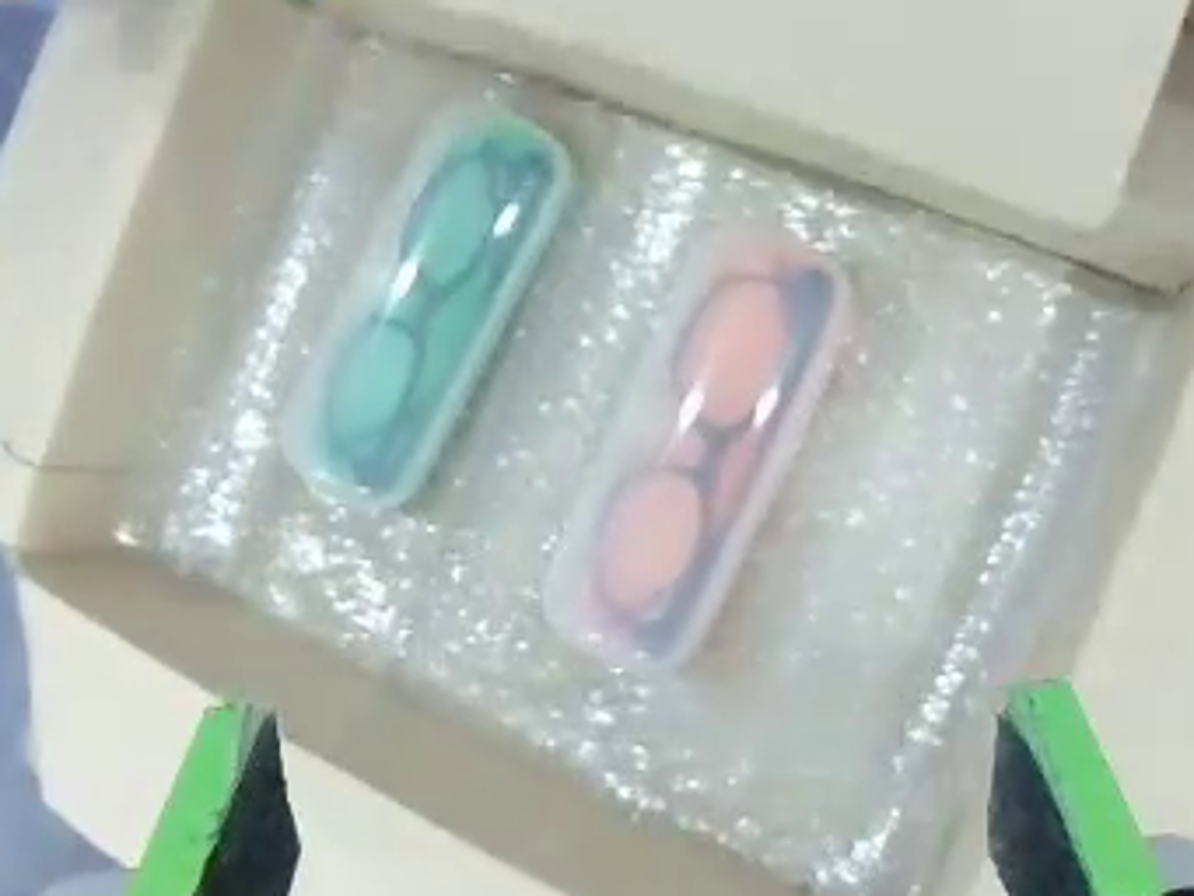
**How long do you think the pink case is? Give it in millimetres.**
The object referred to as the pink case is roughly 168 mm long.

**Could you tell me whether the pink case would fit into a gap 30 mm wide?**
No.

